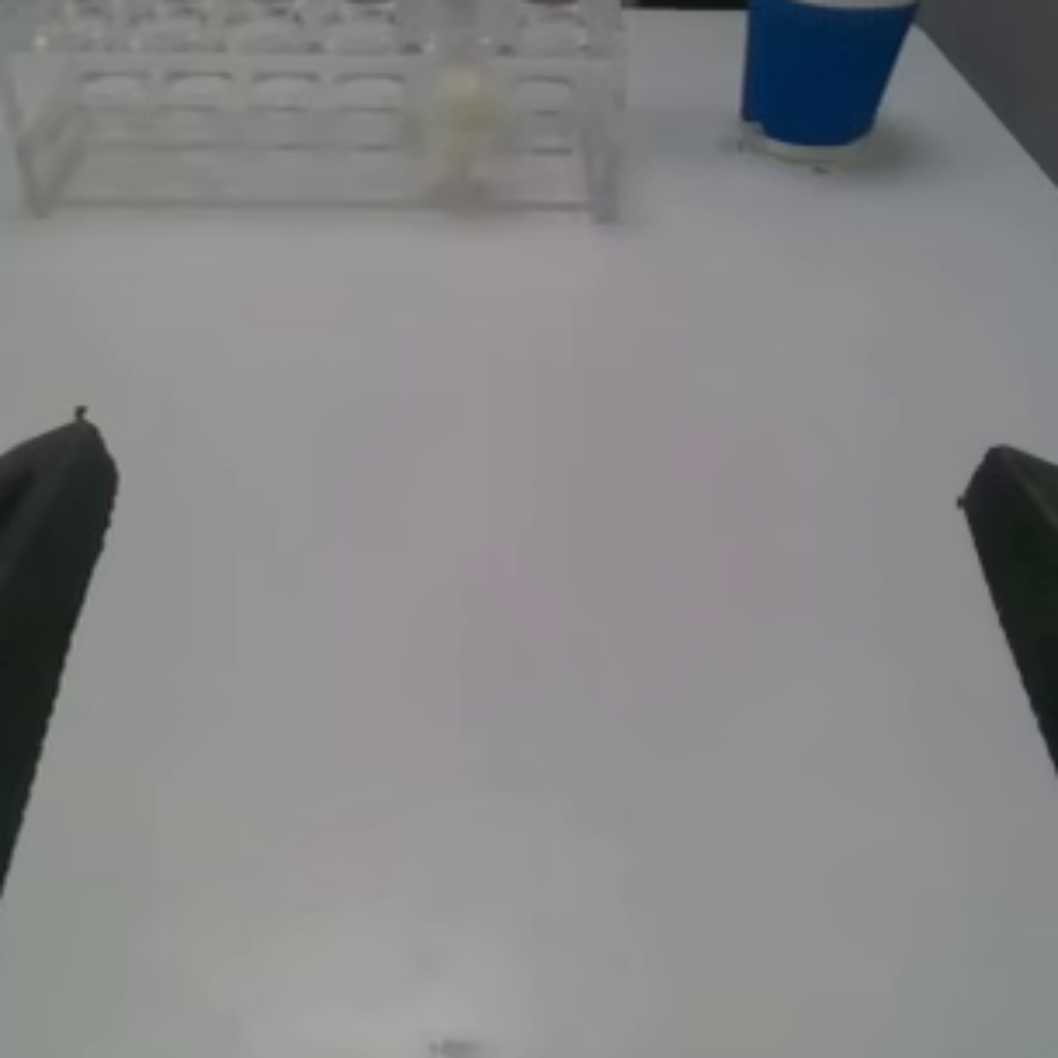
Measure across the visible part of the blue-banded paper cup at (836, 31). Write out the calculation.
Actual size ≈ 6.1 cm
Opposite edges: (750, 26), (903, 35)
Apparent size = √((903 − 750)² + (35 − 26)²) = 153 px
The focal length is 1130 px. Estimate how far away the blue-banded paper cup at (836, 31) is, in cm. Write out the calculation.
Distance from the camera = focal length × actual size ÷ apparent size = 1130 × 6.1 ÷ 153 = 45.1 cm
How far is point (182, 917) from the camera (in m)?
0.235
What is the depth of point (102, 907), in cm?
23.7
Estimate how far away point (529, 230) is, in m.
0.448
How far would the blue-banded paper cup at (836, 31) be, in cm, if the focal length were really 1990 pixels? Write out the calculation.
Distance from the camera = focal length × actual size ÷ apparent size = 1990 × 6.1 ÷ 153 = 79.3 cm
